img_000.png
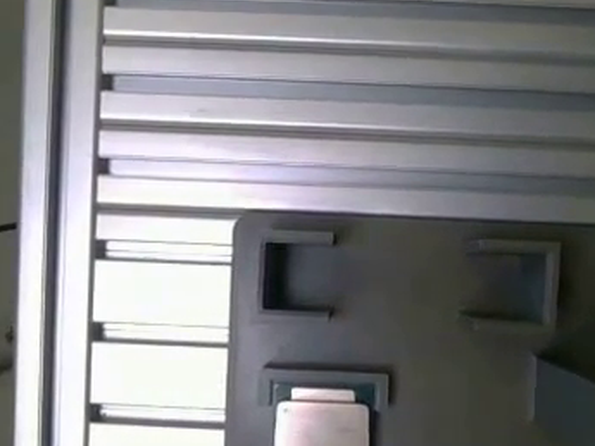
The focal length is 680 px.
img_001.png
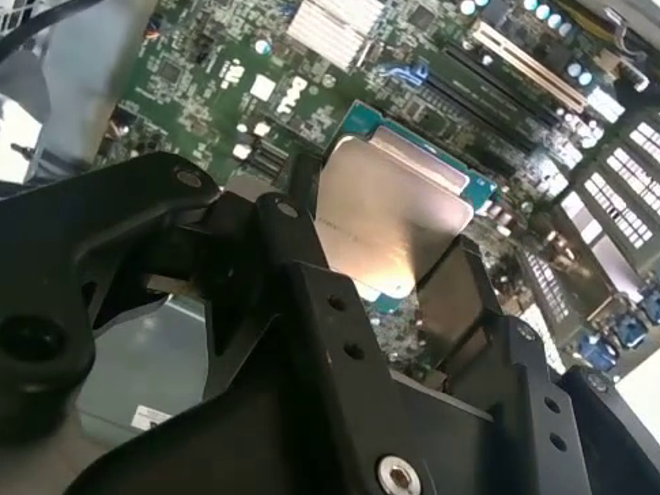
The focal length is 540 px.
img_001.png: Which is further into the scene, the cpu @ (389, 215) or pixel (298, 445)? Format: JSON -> {"result": "cpu @ (389, 215)"}
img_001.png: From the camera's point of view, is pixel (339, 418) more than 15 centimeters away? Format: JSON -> {"result": false}
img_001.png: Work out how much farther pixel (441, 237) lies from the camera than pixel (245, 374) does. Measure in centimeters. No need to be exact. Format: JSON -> {"result_cm": 6}
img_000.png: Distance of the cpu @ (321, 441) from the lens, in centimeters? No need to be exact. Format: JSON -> {"result_cm": 30}
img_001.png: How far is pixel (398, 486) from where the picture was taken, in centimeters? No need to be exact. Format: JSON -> {"result_cm": 6}
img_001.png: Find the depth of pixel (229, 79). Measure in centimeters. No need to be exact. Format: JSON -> {"result_cm": 34}
